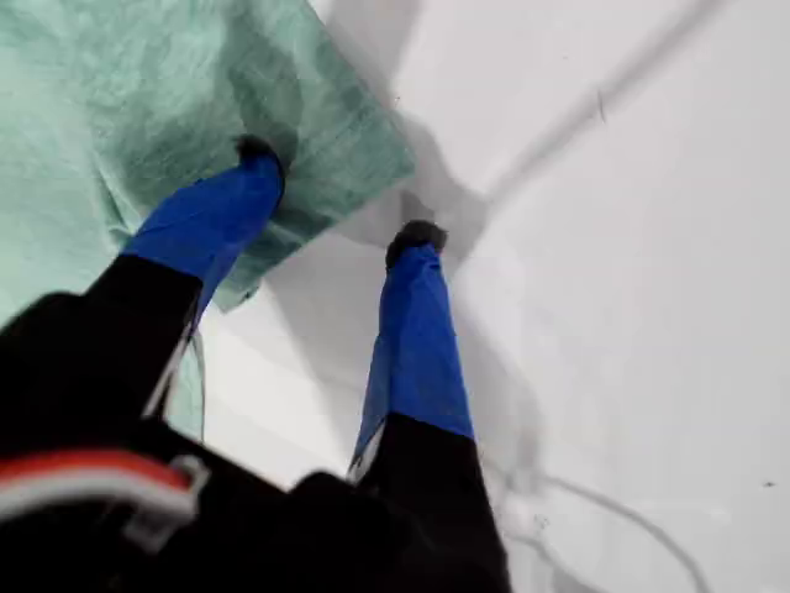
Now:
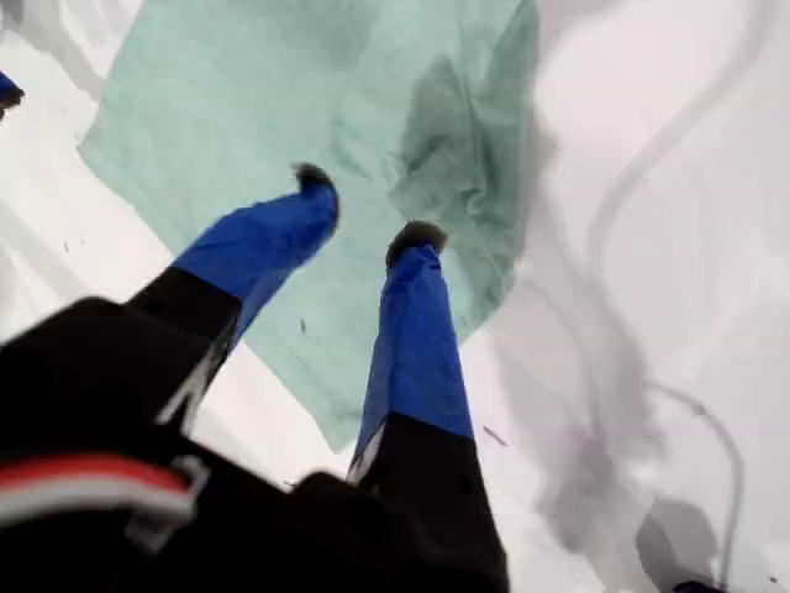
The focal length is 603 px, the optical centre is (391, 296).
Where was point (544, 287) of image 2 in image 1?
[332, 372]
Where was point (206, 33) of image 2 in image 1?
out of view
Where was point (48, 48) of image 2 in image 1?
out of view
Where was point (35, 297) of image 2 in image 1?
out of view
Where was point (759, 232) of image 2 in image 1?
[490, 281]
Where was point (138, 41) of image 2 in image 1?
out of view
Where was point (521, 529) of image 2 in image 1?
out of view
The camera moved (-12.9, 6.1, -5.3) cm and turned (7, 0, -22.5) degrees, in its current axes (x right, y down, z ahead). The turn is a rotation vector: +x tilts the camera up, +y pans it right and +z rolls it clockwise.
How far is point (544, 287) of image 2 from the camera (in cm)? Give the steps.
Match in image 1: (332, 372)
Lens distortion: small
With the camera's turn undone = (332, 372) rotated by (-7, 0, 22.5) degrees = (291, 417)
Disparity in x = 291 - 544 = -253 px
Pixels from centre = 291 - 391 = -100 px
Depth = (focal length * move right - pixels from centre * move ahead) / disparity = (603 * (-12.9) - (-100) * (-5.3)) / (-253) = (-7778.7 - 530) / (-253) = -8308.7 / (-253) = 32.8 cm
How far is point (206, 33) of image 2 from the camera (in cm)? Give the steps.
Match in image 1: out of view, so can't triangulate
Depth by eye: about 37.3 cm
